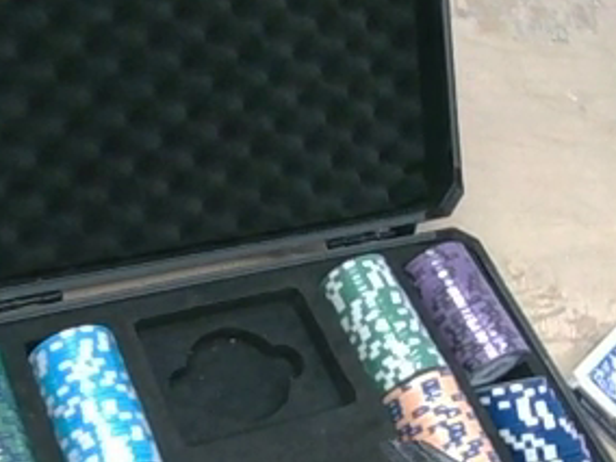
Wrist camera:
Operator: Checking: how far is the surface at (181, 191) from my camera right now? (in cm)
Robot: roughly 46.4 cm
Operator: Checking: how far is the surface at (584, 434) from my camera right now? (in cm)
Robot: roughly 47.9 cm
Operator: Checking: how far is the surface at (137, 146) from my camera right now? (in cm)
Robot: roughly 45.1 cm
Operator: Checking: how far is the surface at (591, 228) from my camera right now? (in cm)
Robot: roughly 66.0 cm
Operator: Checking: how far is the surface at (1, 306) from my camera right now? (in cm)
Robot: roughly 40.2 cm
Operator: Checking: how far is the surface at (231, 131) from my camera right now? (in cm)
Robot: roughly 48.0 cm
